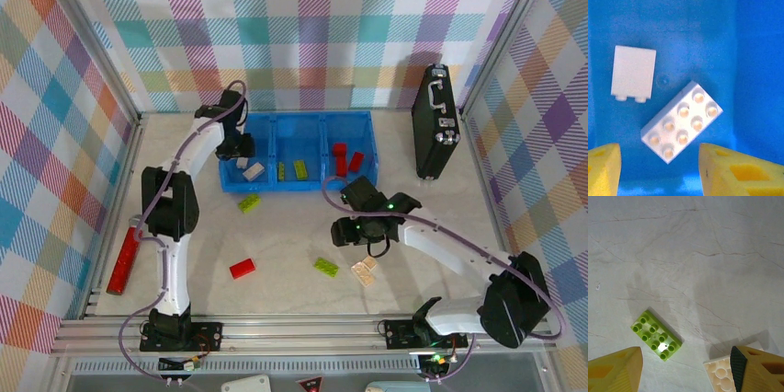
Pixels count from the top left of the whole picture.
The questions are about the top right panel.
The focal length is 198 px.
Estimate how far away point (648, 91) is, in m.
0.155
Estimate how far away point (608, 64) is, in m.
0.166
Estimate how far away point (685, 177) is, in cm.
18.4
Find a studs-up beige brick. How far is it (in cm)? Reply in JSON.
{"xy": [682, 121], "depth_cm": 15.8}
